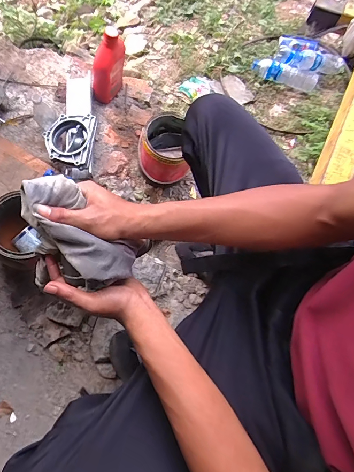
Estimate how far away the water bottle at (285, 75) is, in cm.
105.3
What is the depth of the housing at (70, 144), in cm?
88.8
